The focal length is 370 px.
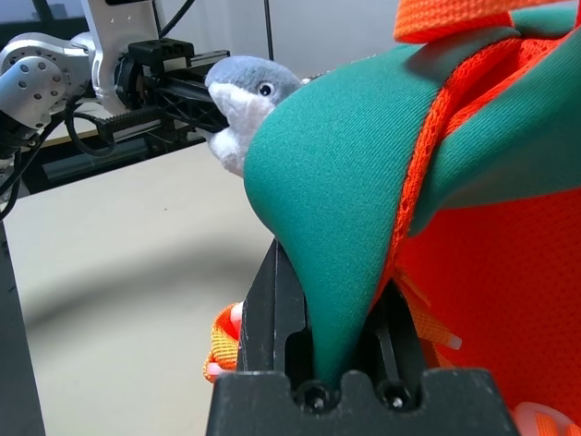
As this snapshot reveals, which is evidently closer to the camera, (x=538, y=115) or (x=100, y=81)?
(x=538, y=115)

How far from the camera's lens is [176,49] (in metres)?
0.267

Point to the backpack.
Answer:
[338, 161]

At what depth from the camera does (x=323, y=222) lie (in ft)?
0.267

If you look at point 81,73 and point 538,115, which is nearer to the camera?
point 538,115

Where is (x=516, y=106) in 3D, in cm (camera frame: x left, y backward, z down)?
(-4.5, -7.2, -2.2)

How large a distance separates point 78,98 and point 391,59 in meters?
0.317

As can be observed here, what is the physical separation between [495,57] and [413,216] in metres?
0.039

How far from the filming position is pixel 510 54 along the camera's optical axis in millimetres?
80

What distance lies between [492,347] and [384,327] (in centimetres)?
8.7

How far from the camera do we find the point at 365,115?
81mm

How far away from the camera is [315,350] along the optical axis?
82 millimetres

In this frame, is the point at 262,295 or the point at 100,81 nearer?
the point at 262,295

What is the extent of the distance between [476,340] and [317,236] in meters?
0.099

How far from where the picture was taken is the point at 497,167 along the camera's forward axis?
7.7cm

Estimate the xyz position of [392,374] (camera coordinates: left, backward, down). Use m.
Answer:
(-0.020, -0.071, 0.031)

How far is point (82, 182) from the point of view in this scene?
73.2 cm

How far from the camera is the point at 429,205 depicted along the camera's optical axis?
0.079m
